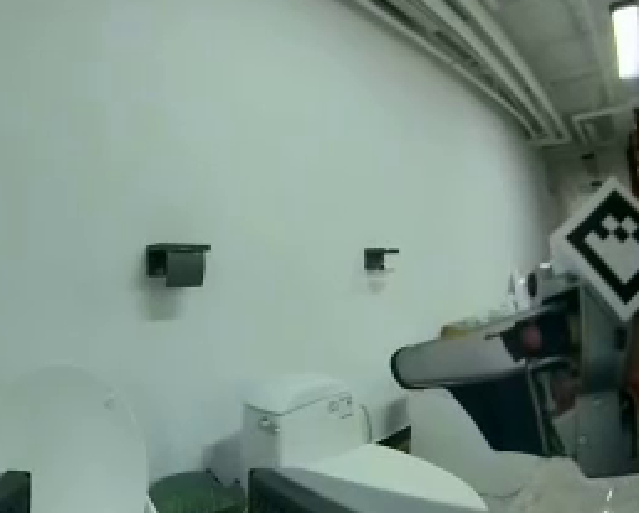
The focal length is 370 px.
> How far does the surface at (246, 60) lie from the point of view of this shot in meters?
1.5 metres.
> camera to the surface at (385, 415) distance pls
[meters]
2.1 metres.
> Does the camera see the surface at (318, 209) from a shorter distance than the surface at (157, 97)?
No.
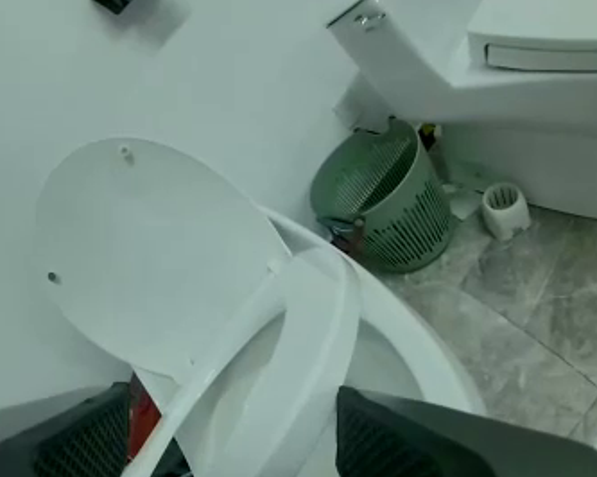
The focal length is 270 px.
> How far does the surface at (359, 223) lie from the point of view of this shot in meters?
0.6 metres.
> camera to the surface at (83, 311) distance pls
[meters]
0.4 metres.
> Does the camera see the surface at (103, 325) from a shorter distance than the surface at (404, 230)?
Yes.
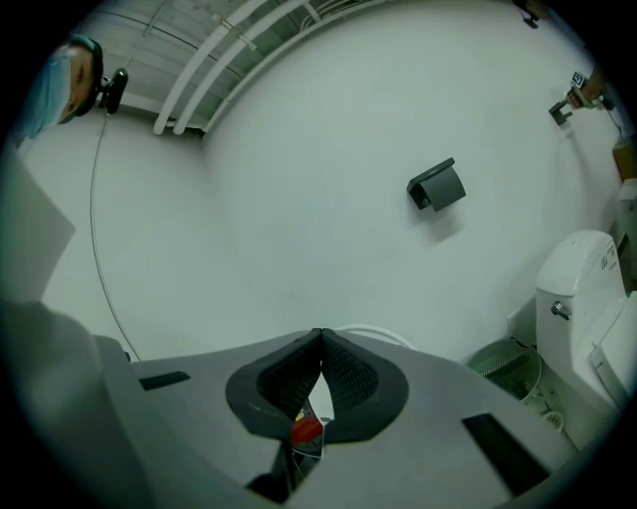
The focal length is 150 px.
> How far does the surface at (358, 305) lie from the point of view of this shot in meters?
0.7 metres.
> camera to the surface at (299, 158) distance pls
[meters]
0.7 metres.
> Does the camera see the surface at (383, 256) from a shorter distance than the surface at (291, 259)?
Yes.
